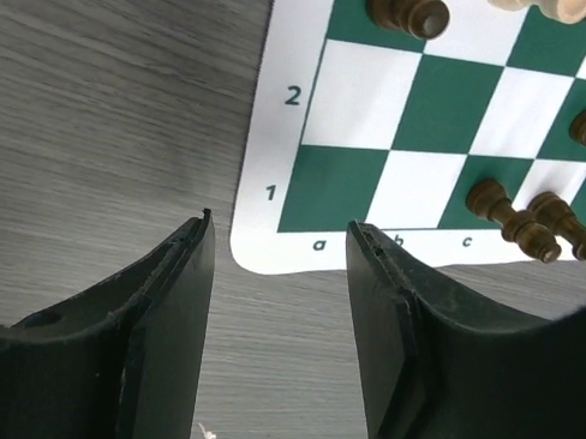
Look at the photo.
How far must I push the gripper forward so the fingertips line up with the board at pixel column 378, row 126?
4.2 cm.
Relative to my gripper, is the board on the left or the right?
Right.
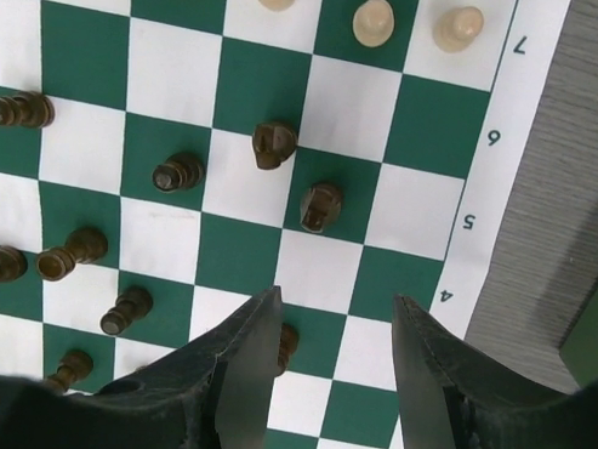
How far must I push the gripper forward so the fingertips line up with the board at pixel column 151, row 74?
9.8 cm.
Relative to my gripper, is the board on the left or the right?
Left.
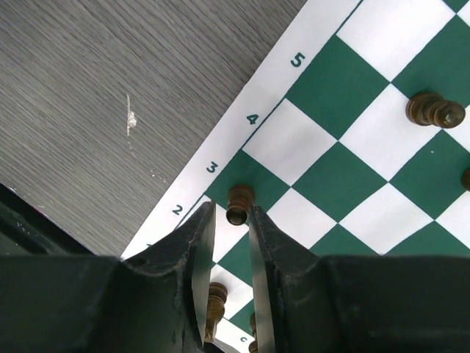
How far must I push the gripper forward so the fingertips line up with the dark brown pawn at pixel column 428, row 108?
2.3 cm.
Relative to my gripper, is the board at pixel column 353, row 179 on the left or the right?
Right.
